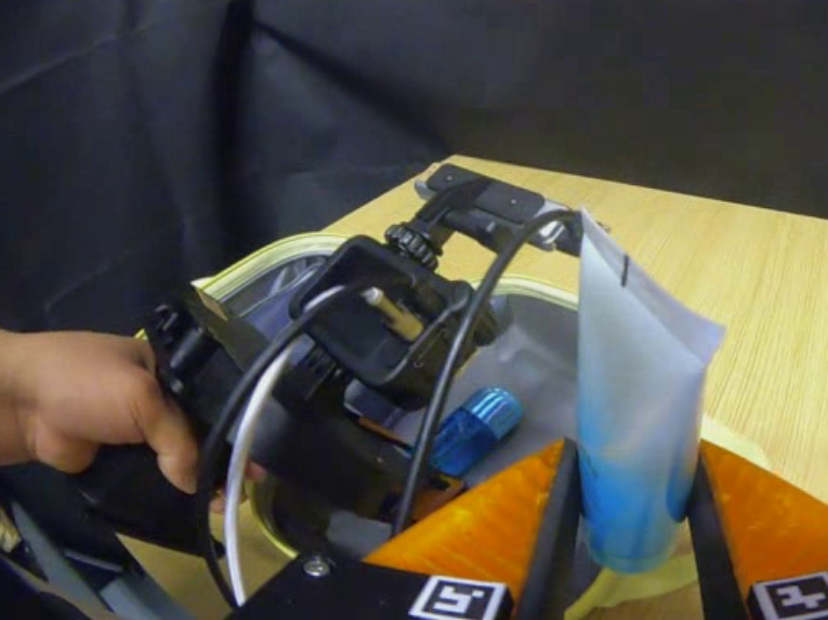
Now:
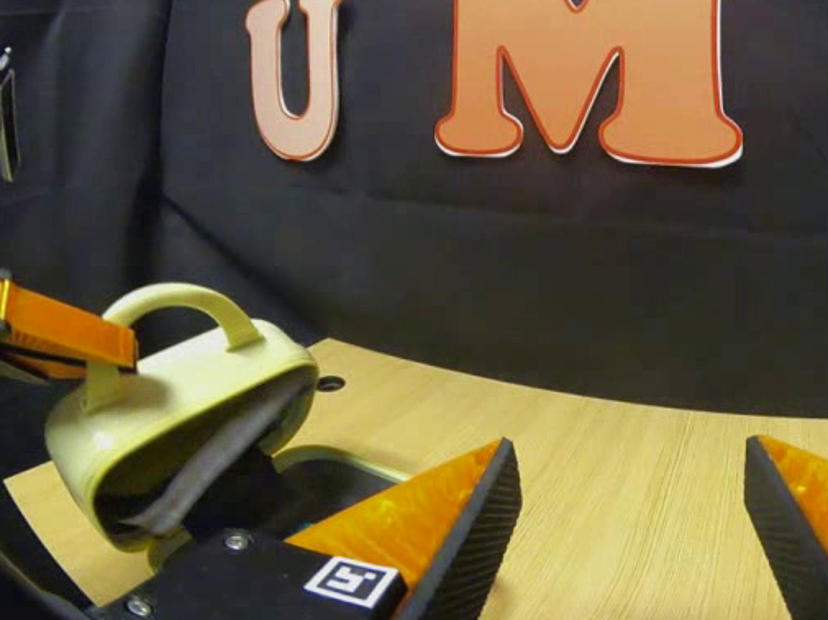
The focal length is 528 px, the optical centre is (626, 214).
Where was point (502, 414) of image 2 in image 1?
[682, 232]
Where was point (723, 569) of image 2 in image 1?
out of view
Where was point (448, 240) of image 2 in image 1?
[646, 22]
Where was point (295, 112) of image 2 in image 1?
out of view
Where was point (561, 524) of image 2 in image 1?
[801, 359]
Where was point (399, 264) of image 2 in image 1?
[574, 56]
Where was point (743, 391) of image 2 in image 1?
out of view
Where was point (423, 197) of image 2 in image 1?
out of view
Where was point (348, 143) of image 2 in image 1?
out of view
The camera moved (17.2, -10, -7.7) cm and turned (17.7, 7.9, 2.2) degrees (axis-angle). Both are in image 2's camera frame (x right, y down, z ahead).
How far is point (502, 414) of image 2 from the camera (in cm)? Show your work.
Same point in image 1: (682, 232)
Lens distortion: too large to triangulate
Depth ≈ 66.8 cm
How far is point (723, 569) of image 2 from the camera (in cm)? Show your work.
Same point in image 1: out of view, so can't triangulate
Depth ≈ 39.4 cm
